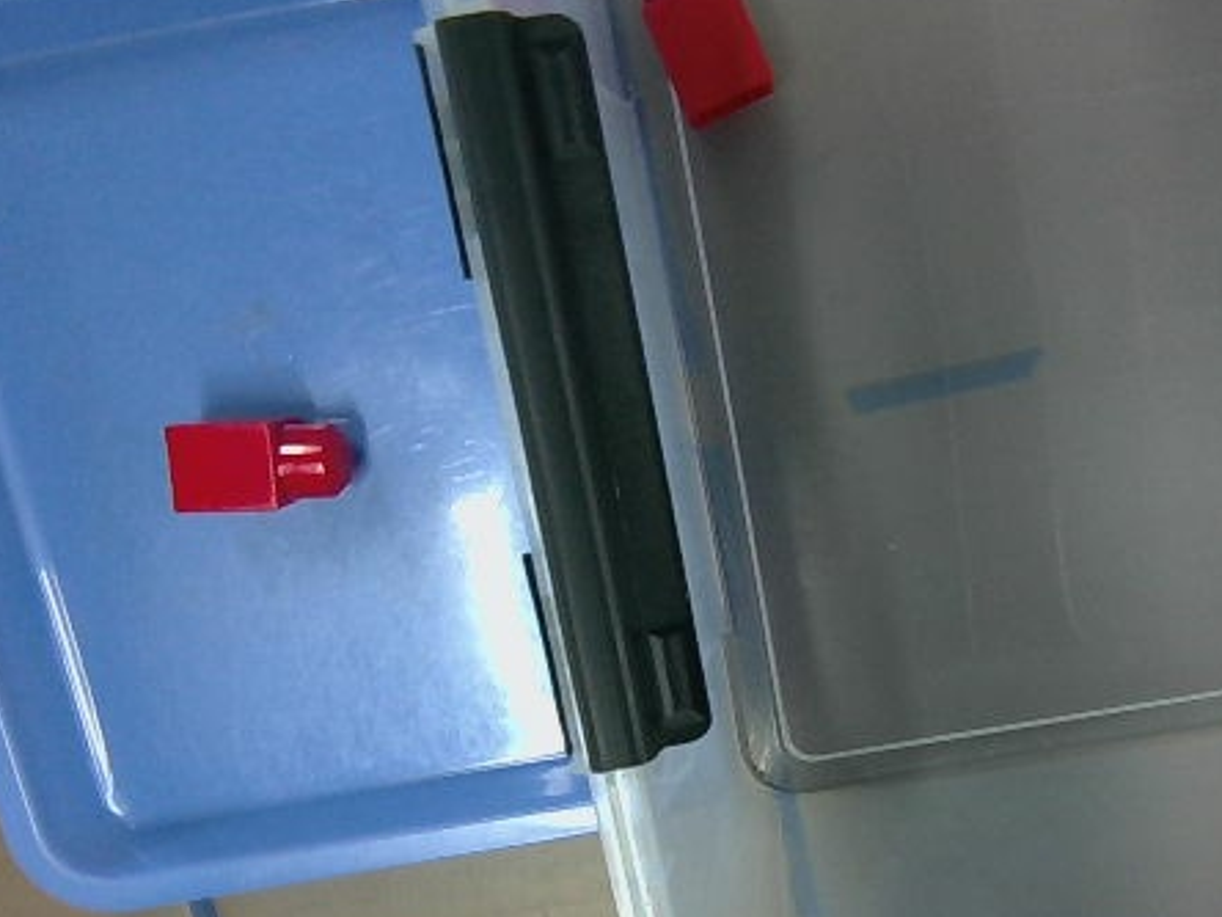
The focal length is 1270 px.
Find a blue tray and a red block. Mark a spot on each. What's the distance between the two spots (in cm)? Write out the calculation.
Blue tray: at (172, 213), depth ≈ 45.6 cm
Red block: at (227, 466), depth ≈ 44.4 cm
Gap in the image plane ≈ 9.6 cm
Depth gap = 45.6 - 44.4 = 1.2 cm
Total distance = √(gap in the image plane² + depth gap²) = √(9.6² + 1.2²) = 9.7 cm
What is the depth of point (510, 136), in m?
0.288
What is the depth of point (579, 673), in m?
0.315
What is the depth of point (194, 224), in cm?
45.7
